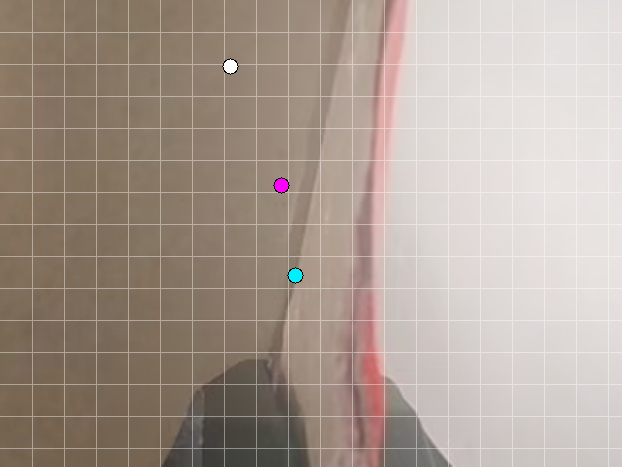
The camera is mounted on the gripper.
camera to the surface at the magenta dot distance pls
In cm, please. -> 10
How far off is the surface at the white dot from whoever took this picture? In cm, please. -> 10
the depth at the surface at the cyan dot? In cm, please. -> 10
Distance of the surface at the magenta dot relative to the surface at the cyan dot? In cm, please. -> 1
